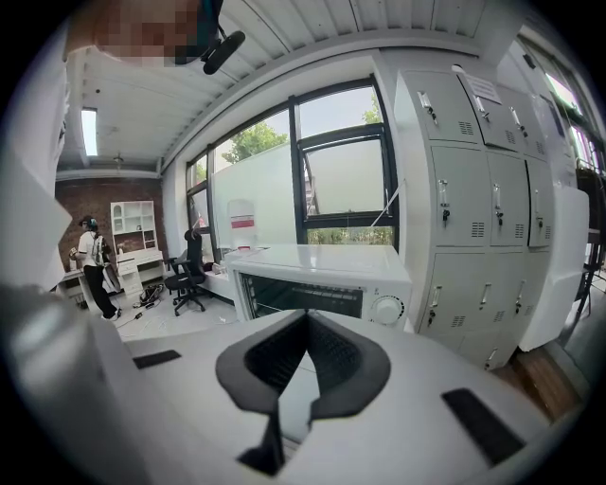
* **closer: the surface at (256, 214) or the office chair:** surface at (256, 214)
